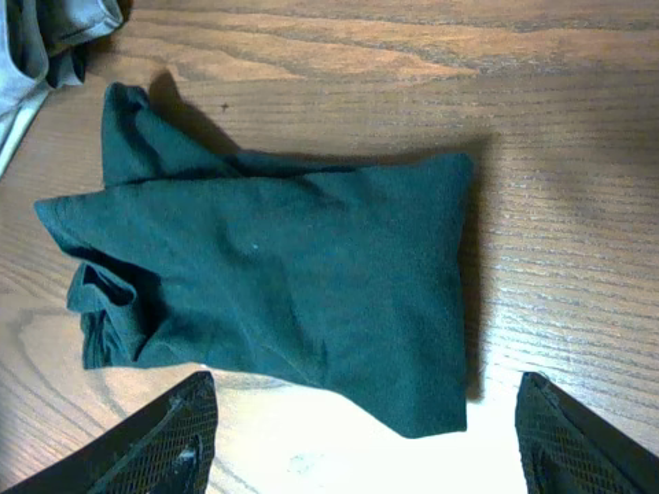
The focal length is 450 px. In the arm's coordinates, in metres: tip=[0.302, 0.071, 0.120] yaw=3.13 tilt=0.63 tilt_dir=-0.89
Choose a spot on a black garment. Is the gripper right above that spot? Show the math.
Black garment: pixel (269, 266)
Going straight down, the gripper lands at: (483, 327)
Offset right in the picture ≈ -0.097 m
Offset up in the picture ≈ 0.029 m
Picture right, in the arm's axes = (cos(yaw), sin(yaw)) = (cos(3.13), sin(3.13)) = (-1.000, 0.012)
Picture up, in the arm's axes = (-sin(yaw), cos(yaw)) = (-0.012, -1.000)
Move = offset right * picture right + offset up * picture up = -0.097 * (-1.000, 0.012) + 0.029 * (-0.012, -1.000) = (0.097, -0.030) m
Target = tip + move = (0.302, 0.071) + (0.097, -0.030) = (0.399, 0.041) m
Distance to move = sqrt(0.097^2 + (-0.030)^2) = 0.102 m
Lined up (within 0.02 m)? 0.102 >= 0.02, so no
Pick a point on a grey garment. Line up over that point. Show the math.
Grey garment: pixel (4, 56)
Going straight down, the gripper lands at: (483, 327)
Offset right in the picture ≈ -0.286 m
Offset up in the picture ≈ 0.163 m
Picture right, in the arm's axes = (cos(yaw), sin(yaw)) = (cos(3.13), sin(3.13)) = (-1.000, 0.012)
Picture up, in the arm's axes = (-sin(yaw), cos(yaw)) = (-0.012, -1.000)
Move = offset right * picture right + offset up * picture up = -0.286 * (-1.000, 0.012) + 0.163 * (-0.012, -1.000) = (0.284, -0.166) m
Target = tip + move = (0.302, 0.071) + (0.284, -0.166) = (0.586, -0.095) m
Distance to move = sqrt(0.284^2 + (-0.166)^2) = 0.329 m
Lined up to begin with (within 0.02 m)? 0.329 >= 0.02, so no
